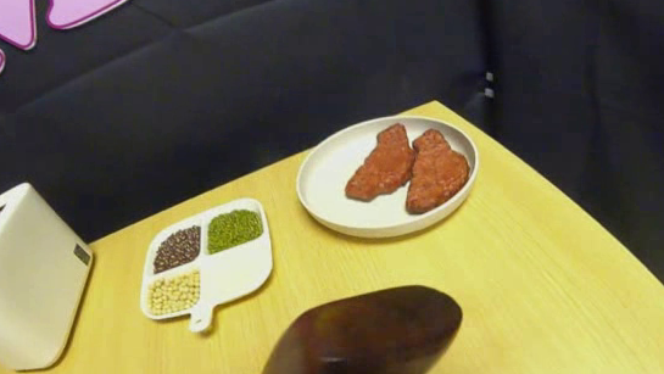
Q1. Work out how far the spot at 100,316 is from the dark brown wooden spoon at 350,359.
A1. approximately 43.3 centimetres

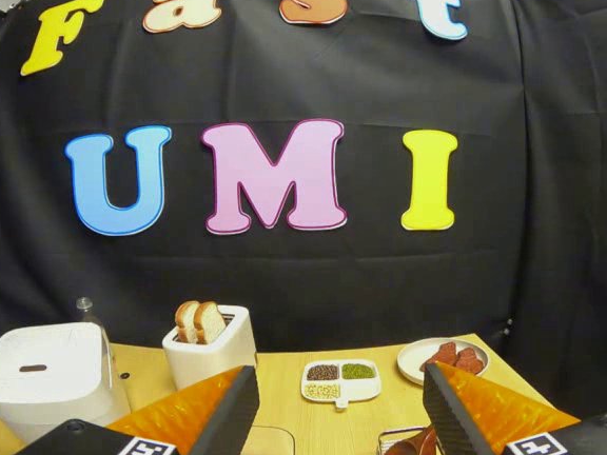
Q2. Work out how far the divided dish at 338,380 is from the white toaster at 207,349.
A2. approximately 27.7 centimetres

